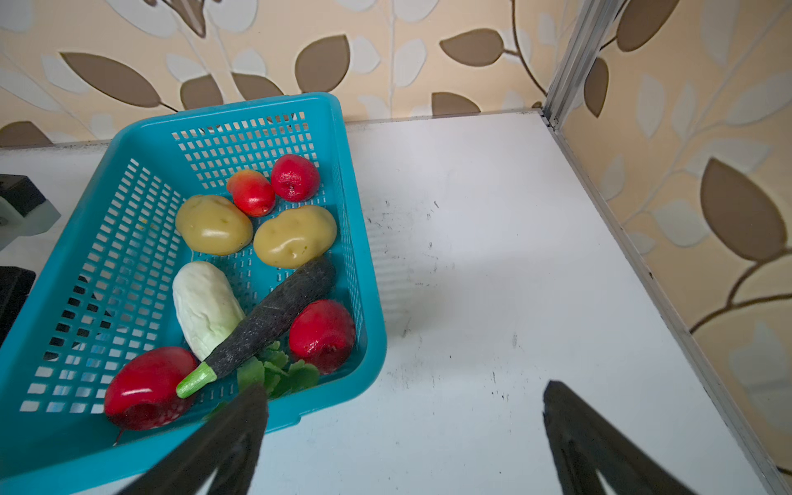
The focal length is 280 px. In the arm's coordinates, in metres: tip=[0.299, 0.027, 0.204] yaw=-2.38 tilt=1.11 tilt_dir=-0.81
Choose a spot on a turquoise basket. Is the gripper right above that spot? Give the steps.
Turquoise basket: pixel (97, 315)
Where the gripper would land: (405, 439)
Offset right in the image ≈ -0.267 m
Offset up in the image ≈ 0.084 m
Image right, in the arm's axes = (cos(yaw), sin(yaw)) = (cos(-2.38), sin(-2.38)) = (-0.724, -0.690)
Image up, in the arm's axes = (-sin(yaw), cos(yaw)) = (0.690, -0.724)
Move = offset right × image right + offset up × image up = -0.267 × (-0.724, -0.690) + 0.084 × (0.690, -0.724) = (0.251, 0.123) m
Goal = tip + move = (0.299, 0.027) + (0.251, 0.123) = (0.550, 0.150) m
Distance to move = √(0.251² + 0.123²) = 0.280 m
Lined up (within 0.02 m)? 0.280 ≥ 0.02, so no
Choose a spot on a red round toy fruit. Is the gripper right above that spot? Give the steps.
Red round toy fruit: pixel (295, 174)
Where the gripper would land: (405, 439)
Offset right in the image ≈ -0.137 m
Offset up in the image ≈ 0.262 m
Image right, in the arm's axes = (cos(yaw), sin(yaw)) = (cos(-2.38), sin(-2.38)) = (-0.724, -0.690)
Image up, in the arm's axes = (-sin(yaw), cos(yaw)) = (0.690, -0.724)
Move = offset right × image right + offset up × image up = -0.137 × (-0.724, -0.690) + 0.262 × (0.690, -0.724) = (0.280, -0.095) m
Goal = tip + move = (0.299, 0.027) + (0.280, -0.095) = (0.579, -0.068) m
Distance to move = √(0.280² + (-0.095)²) = 0.296 m
Lined up (within 0.02 m)? 0.296 ≥ 0.02, so no
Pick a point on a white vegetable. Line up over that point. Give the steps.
White vegetable: pixel (210, 315)
Where the gripper would land: (405, 439)
Offset right in the image ≈ -0.182 m
Offset up in the image ≈ 0.090 m
Image right, in the arm's axes = (cos(yaw), sin(yaw)) = (cos(-2.38), sin(-2.38)) = (-0.724, -0.690)
Image up, in the arm's axes = (-sin(yaw), cos(yaw)) = (0.690, -0.724)
Move = offset right × image right + offset up × image up = -0.182 × (-0.724, -0.690) + 0.090 × (0.690, -0.724) = (0.194, 0.060) m
Goal = tip + move = (0.299, 0.027) + (0.194, 0.060) = (0.493, 0.087) m
Distance to move = √(0.194² + 0.060²) = 0.203 m
Lined up before moving (within 0.02 m)? 0.203 ≥ 0.02, so no
